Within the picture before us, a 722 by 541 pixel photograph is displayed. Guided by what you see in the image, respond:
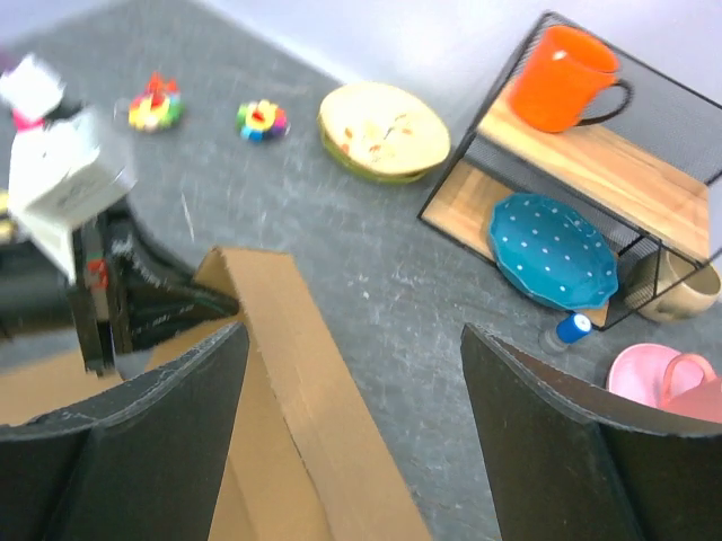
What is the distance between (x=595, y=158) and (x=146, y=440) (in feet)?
1.856

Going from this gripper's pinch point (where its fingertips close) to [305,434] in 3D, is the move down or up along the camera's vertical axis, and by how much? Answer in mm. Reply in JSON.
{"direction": "down", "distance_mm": 65}

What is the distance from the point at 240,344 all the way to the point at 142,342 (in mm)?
184

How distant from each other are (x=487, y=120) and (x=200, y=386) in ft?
1.579

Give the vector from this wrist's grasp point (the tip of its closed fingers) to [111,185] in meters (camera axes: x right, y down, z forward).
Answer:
(-0.110, -0.060, 0.048)

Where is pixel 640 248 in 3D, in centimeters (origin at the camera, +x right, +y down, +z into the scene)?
(41.8, -3.4, 65.0)

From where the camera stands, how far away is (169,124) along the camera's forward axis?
0.594 meters

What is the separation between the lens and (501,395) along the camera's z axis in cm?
10.6

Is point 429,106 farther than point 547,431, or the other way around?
point 429,106

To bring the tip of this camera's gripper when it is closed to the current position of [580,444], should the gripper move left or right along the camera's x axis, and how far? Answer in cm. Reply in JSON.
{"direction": "right", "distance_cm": 3.7}

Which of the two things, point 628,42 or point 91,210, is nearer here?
point 91,210

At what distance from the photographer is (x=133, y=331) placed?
0.912ft

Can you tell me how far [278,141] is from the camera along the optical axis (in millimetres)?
632

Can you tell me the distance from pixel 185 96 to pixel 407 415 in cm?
53.2

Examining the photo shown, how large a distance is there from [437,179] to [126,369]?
1.607 feet

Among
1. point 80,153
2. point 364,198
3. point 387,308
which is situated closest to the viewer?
point 80,153

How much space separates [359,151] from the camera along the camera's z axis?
0.634 metres

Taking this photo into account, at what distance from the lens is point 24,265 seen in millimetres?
230

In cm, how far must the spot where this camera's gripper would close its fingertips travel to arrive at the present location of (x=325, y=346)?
13.8

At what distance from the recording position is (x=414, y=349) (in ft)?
1.656

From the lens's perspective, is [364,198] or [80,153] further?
[364,198]

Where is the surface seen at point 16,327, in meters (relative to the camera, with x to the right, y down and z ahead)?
(-0.182, 0.030, 0.232)

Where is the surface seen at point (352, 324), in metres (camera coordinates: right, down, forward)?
(-0.007, 0.060, 0.502)

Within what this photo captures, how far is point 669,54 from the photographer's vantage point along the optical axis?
0.548m

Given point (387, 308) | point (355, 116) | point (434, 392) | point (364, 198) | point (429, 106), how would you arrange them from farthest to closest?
1. point (429, 106)
2. point (355, 116)
3. point (364, 198)
4. point (387, 308)
5. point (434, 392)

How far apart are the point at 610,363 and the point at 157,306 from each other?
1.804 ft

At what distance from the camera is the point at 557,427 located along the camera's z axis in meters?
0.077
